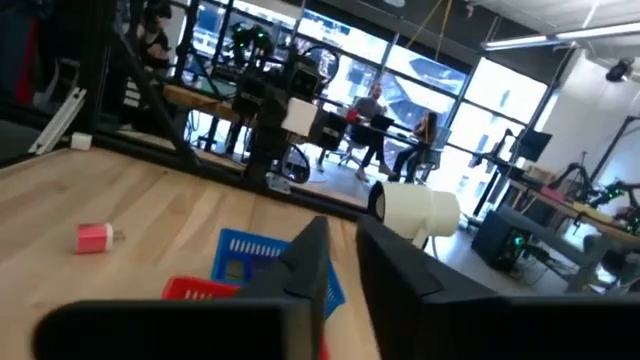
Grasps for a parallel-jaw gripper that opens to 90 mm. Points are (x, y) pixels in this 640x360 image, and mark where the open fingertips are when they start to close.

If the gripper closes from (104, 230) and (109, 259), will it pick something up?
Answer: Yes

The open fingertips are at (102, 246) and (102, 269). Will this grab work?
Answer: No

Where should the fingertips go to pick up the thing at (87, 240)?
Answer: [[60, 248], [118, 239]]

